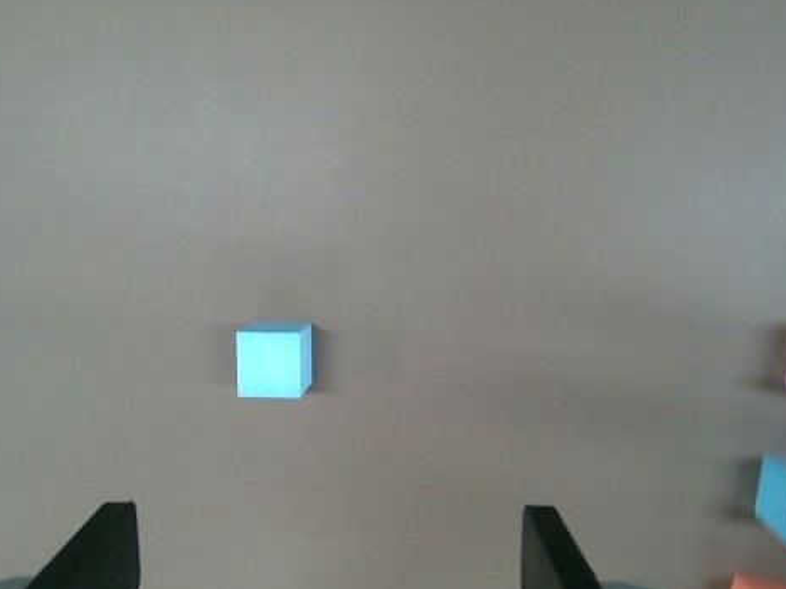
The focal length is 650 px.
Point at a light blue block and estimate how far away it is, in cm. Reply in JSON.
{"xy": [273, 349], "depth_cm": 59.5}
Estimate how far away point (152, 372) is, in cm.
67.0
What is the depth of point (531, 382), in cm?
63.9
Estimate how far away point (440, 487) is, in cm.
66.0
